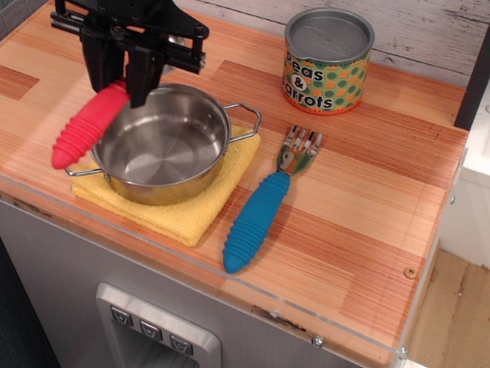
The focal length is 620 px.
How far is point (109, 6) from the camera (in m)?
0.353
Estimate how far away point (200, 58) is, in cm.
36.3
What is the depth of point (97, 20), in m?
0.370
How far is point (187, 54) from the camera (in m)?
0.364
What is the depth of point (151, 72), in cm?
37.0
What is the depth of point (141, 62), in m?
0.367
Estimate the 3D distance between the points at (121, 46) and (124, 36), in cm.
0.8
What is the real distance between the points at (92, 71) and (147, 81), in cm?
3.8
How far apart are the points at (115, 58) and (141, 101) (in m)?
0.035
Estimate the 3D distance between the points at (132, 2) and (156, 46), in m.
0.030
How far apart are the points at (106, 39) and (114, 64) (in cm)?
2.9
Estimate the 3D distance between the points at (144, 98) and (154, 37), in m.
0.043
